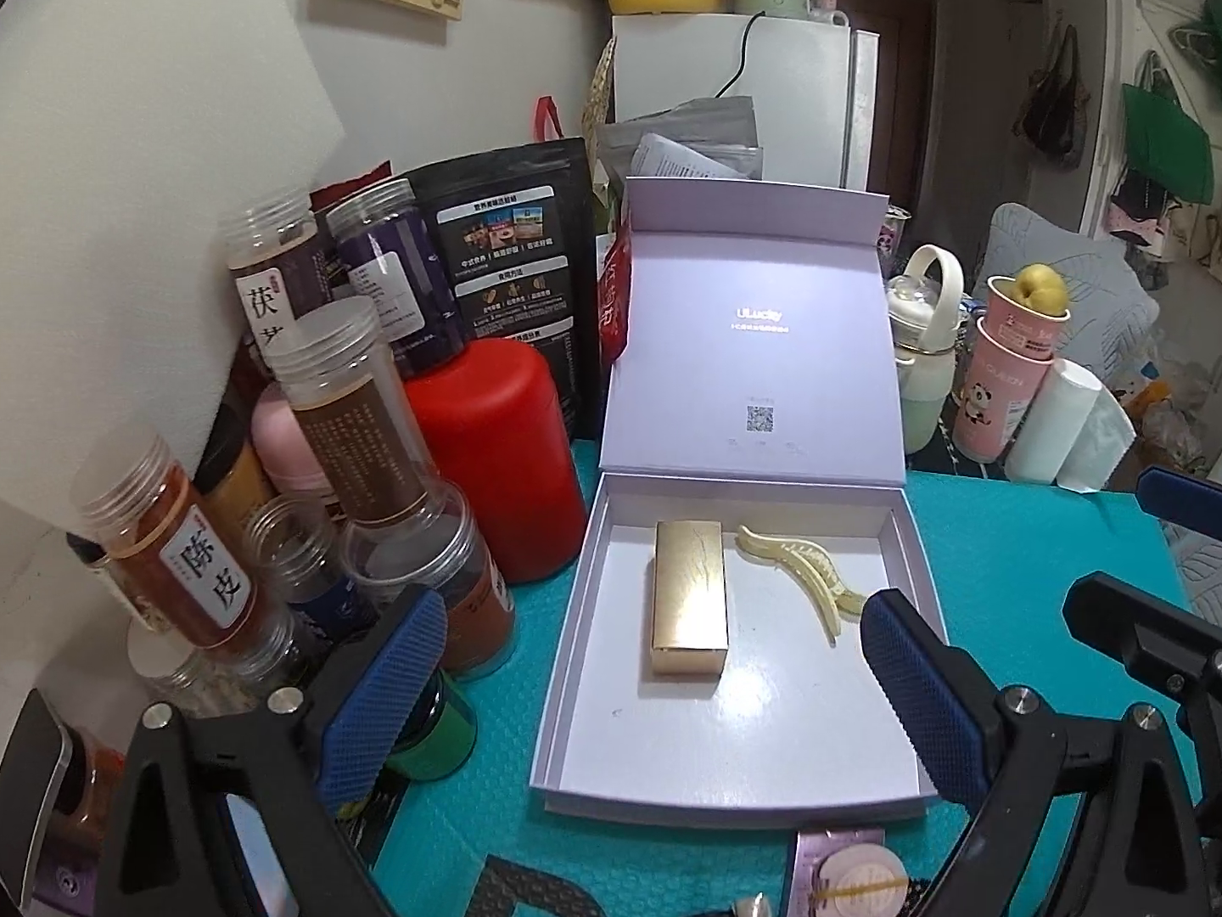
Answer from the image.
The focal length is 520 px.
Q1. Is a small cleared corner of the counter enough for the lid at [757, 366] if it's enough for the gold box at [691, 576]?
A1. no

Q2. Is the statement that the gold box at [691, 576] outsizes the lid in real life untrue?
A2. yes

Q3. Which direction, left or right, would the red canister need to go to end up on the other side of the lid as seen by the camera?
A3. right

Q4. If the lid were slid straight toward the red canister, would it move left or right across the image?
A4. left

